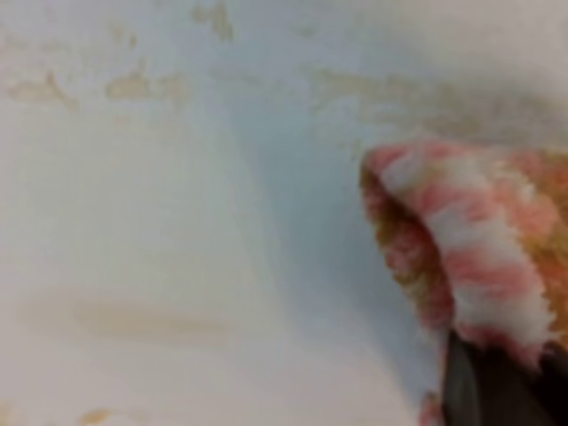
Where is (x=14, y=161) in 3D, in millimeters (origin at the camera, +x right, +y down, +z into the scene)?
(-63, -16, 132)

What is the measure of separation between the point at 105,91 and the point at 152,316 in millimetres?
58

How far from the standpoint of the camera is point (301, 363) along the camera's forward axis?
0.154 m

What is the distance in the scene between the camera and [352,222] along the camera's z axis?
0.144 meters

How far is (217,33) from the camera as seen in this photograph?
0.130 meters

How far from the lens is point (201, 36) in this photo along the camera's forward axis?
130mm

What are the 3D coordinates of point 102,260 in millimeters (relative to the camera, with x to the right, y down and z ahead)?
(-44, 8, 140)

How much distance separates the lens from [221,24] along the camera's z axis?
13.0 centimetres

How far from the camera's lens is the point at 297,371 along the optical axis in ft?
0.506

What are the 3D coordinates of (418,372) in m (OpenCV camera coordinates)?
(0.042, 0.041, 0.157)

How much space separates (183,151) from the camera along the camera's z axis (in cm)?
13.6

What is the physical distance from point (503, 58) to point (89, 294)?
0.123 meters

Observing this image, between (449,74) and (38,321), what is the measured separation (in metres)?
0.123

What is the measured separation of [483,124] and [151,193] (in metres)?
0.088

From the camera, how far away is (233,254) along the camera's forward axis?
0.143 meters

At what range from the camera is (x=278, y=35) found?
0.132 meters

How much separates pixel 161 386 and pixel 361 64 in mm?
100

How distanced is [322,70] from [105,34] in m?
0.053
